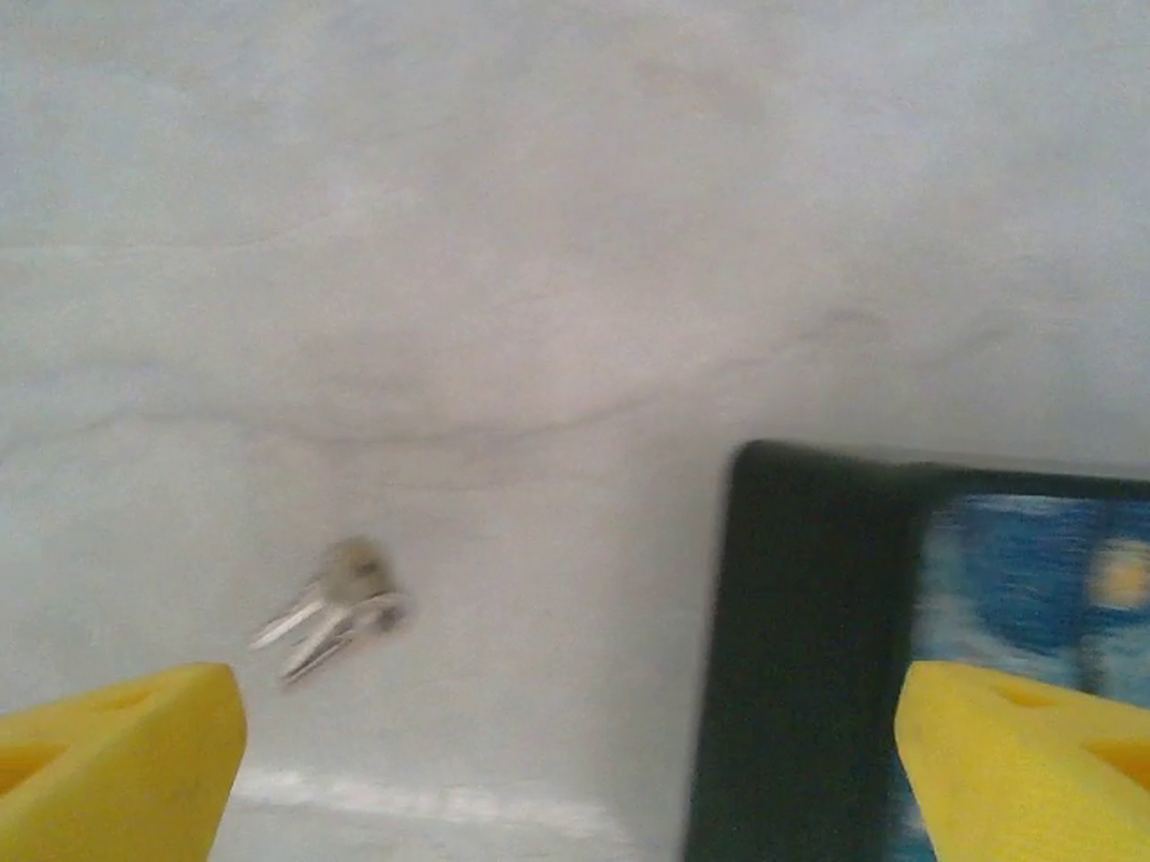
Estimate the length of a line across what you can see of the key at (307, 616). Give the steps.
Physical span ≈ 4.3 cm
Endpoints: (250, 647), (392, 571)
Span in the image = √((392 − 250)² + (647 − 571)²) = 161 px
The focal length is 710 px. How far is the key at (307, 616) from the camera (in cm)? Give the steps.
Depth = focal length × physical span / span in the image = 710 × 4.3 / 161 = 19.0 cm
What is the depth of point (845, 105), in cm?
22.1
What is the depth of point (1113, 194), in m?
0.253
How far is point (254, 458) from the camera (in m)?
0.186
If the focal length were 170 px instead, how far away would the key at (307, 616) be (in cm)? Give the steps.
Depth = focal length × physical span / span in the image = 170 × 4.3 / 161 = 4.5 cm
